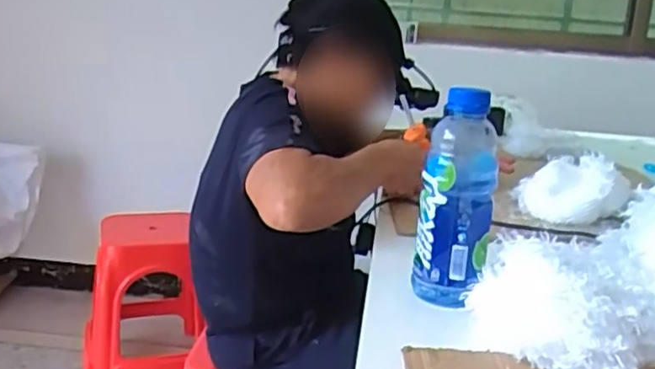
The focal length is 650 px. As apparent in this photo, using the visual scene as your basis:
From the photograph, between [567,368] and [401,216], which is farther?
[401,216]

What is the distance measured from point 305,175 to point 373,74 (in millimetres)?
415

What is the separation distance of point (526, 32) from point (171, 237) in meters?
1.625

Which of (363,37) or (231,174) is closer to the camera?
(231,174)

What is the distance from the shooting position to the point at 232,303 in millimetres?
1045

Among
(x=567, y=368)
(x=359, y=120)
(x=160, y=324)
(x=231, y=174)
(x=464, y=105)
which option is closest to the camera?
(x=567, y=368)

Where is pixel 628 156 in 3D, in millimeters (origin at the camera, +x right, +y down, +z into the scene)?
(860, -81, 1867)

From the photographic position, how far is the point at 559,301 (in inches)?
20.92

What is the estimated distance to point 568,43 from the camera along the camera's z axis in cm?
248.7

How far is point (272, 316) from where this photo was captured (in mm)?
1055

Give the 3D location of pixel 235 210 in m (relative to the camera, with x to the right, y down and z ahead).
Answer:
(-0.135, 0.037, 0.953)

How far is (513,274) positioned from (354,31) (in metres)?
0.649

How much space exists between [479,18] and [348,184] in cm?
209.3

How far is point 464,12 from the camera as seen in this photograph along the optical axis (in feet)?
8.920

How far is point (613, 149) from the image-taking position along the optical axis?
188.2 centimetres

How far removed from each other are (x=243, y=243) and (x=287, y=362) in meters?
0.220

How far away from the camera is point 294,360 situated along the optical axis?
1046 mm

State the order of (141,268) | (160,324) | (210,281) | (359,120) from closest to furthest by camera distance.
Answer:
1. (210,281)
2. (359,120)
3. (141,268)
4. (160,324)

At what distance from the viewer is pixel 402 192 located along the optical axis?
1048 mm

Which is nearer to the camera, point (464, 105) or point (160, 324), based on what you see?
point (464, 105)

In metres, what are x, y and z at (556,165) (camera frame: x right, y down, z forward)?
(0.352, -0.029, 1.005)

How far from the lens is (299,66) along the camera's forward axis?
3.824 feet

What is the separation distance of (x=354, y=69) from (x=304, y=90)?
10.3 cm
